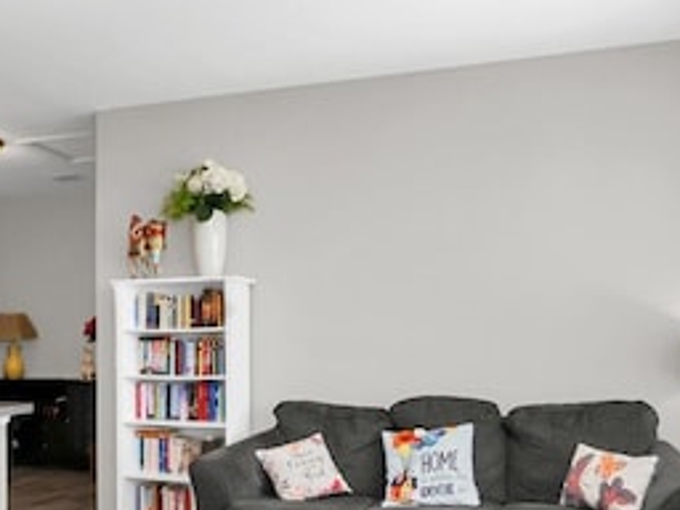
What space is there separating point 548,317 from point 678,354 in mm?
659

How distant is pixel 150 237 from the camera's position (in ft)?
14.7

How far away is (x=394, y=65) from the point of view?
170 inches

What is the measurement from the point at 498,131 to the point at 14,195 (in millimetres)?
5109

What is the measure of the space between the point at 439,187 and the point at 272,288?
114cm

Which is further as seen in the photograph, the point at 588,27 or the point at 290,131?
the point at 290,131

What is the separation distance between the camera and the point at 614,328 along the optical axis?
157 inches

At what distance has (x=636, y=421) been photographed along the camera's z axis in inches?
141

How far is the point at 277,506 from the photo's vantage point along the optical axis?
3.32 meters

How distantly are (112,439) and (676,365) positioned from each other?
3343 millimetres

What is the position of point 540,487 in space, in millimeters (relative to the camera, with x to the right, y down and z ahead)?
(972, 1147, 3540)

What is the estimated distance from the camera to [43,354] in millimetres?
7208

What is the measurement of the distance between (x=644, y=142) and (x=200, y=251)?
2.48 m

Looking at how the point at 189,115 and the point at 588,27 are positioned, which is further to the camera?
the point at 189,115

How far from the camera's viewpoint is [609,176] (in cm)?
410

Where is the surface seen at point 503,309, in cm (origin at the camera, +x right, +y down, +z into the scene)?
(88, 33, 413)

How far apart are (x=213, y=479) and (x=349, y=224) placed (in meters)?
1.75

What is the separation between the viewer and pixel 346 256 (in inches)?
174

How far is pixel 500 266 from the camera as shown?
4166 millimetres

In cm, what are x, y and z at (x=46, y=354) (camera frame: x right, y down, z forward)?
(-298, 102, 720)
